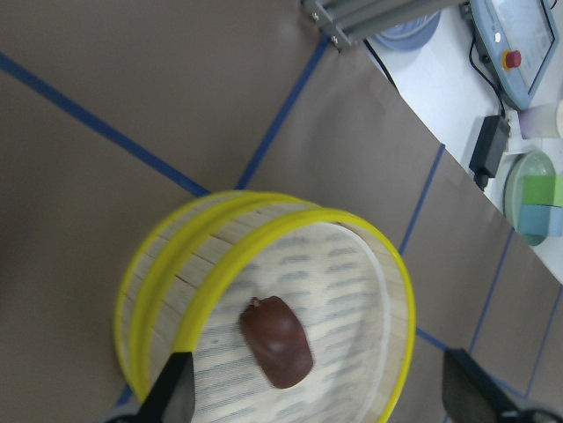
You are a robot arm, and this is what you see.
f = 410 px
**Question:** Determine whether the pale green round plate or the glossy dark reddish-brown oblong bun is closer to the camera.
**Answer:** The glossy dark reddish-brown oblong bun.

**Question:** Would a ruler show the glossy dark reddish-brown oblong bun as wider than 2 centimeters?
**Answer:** Yes.

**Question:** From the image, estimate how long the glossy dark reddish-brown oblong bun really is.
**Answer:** 6.9 centimeters.

